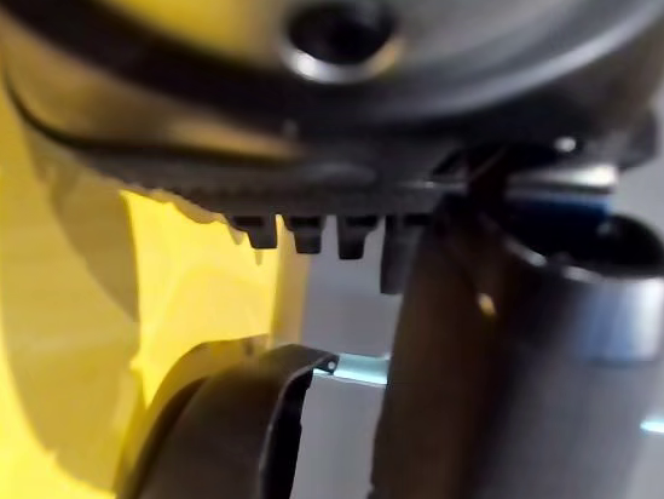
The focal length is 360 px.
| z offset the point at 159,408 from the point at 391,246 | 2.7 cm |
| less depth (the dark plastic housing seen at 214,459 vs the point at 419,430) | the point at 419,430 |
